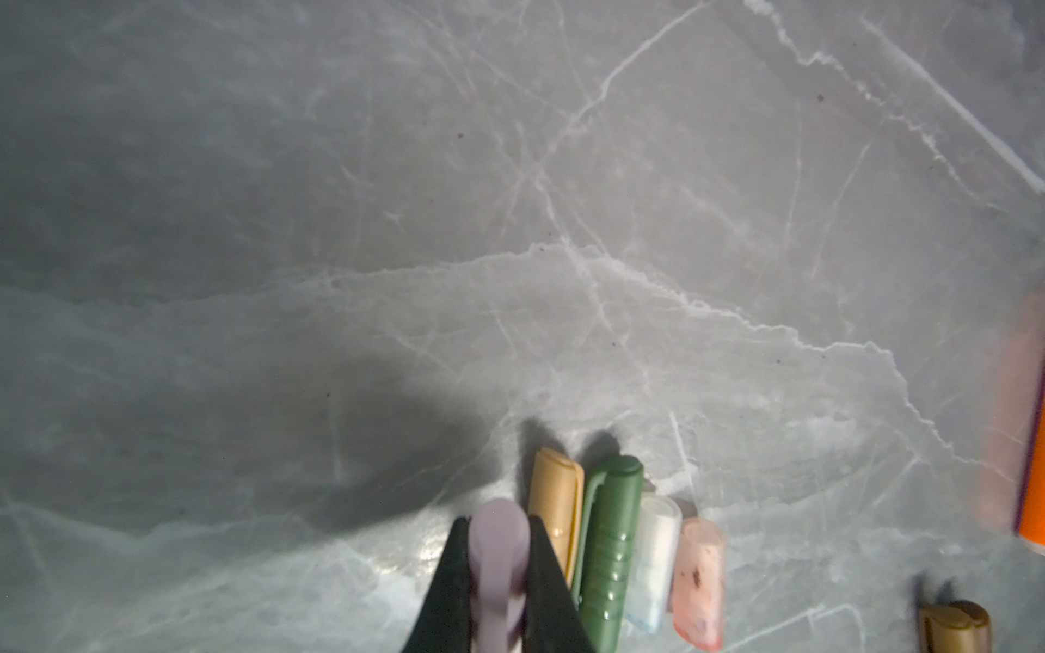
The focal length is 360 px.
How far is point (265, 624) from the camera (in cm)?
10.0
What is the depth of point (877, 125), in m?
0.130
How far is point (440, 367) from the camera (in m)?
0.103
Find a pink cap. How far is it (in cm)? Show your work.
Pixel: (495, 563)
Opposite edges: (472, 575), (525, 575)
Size in the image = 525 - 472 = 53 px
Real size ≈ 1.1 cm
Distance = focal length × real size / size in the image = 360 × 1.1 / 53 = 7.5 cm
